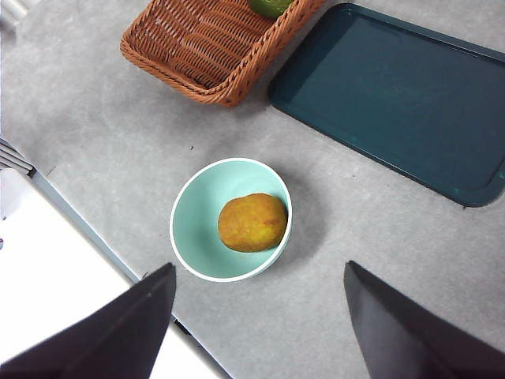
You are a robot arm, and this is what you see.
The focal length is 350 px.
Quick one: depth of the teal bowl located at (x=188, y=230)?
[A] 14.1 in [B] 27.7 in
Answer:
[A]
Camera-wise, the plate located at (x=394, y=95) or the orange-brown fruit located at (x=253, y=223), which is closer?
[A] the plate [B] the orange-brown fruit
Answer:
[B]
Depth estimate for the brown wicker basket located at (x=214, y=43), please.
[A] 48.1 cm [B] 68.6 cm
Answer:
[A]
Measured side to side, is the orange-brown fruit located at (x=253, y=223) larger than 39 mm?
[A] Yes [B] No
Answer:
[A]
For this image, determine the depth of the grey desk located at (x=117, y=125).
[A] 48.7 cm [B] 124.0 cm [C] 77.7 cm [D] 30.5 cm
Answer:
[A]
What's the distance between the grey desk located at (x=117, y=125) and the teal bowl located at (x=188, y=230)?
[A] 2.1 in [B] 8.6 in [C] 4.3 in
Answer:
[B]
